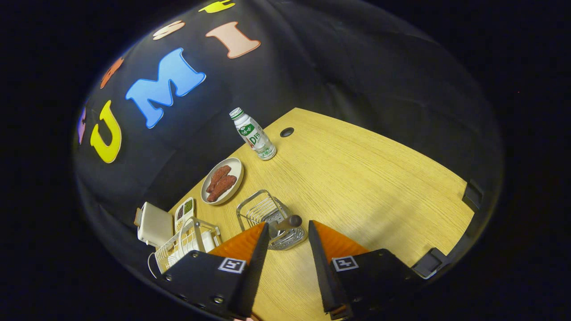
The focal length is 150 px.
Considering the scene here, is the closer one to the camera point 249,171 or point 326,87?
point 249,171

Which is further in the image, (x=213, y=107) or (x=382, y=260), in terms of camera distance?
(x=213, y=107)

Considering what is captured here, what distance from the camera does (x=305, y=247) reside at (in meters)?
0.218

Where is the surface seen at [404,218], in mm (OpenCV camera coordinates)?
(186, 97, 167)

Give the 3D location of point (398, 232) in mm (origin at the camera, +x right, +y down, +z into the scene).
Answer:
(170, 120, 158)

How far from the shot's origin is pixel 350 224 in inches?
8.36

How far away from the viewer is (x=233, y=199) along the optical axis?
0.389m

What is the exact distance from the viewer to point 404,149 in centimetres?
24.3

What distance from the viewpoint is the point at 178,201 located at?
23.00 inches

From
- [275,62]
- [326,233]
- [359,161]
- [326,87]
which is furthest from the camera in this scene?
[326,87]

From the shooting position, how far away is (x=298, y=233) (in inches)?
8.16

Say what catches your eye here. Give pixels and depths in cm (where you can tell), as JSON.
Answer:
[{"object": "grey-handled spoon", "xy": [285, 221]}, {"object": "silver wire basket", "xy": [267, 214]}, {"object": "white dish rack", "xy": [185, 245], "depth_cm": 32.2}]

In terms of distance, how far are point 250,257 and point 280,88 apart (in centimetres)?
70.9

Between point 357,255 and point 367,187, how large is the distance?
199 millimetres

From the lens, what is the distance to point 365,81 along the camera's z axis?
0.451 m

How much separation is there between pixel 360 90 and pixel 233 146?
63.1cm

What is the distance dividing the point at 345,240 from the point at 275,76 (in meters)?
0.712

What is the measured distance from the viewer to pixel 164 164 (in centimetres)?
48.4
